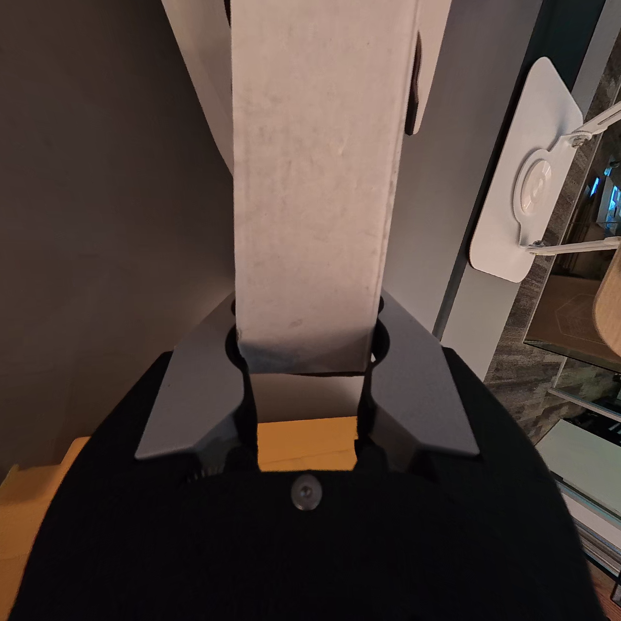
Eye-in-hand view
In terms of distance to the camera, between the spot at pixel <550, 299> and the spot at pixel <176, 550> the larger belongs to the spot at pixel <550, 299>.
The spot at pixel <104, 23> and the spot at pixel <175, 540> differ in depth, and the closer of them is the spot at pixel <175, 540>.
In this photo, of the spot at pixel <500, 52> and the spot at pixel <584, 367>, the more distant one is the spot at pixel <584, 367>.
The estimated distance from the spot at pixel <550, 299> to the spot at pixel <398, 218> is 103.0 inches.
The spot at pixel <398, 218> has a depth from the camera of 9.6 inches.
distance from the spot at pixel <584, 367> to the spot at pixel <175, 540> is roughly 197.6 inches
